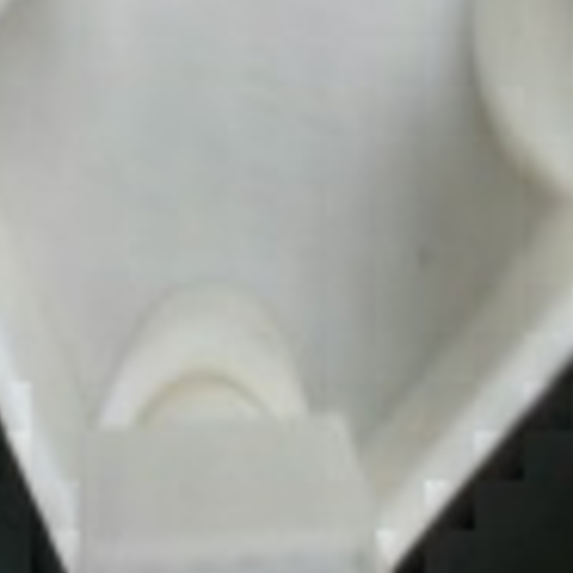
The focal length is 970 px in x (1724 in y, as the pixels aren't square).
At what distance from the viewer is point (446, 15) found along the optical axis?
0.15 metres

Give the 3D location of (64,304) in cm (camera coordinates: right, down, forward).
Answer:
(-3.5, 0.2, 15.0)

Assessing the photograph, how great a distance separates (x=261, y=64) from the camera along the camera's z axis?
149mm

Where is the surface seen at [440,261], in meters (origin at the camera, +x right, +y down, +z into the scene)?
(0.023, -0.002, 0.153)

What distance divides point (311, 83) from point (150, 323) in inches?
1.27

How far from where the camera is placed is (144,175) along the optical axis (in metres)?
0.15

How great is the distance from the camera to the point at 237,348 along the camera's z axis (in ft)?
0.49

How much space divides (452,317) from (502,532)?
0.82 inches

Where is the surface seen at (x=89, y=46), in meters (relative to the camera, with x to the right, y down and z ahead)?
(-0.030, -0.021, 0.148)

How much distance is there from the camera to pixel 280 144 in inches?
5.91

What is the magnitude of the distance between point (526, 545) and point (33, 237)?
0.268 feet

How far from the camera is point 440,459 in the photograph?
14.5 cm

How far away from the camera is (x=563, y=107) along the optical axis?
0.14 meters

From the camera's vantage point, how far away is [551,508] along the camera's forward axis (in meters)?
0.16

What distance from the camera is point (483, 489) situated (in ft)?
0.51

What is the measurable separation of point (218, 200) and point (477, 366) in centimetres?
4.1

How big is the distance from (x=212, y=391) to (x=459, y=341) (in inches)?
1.51
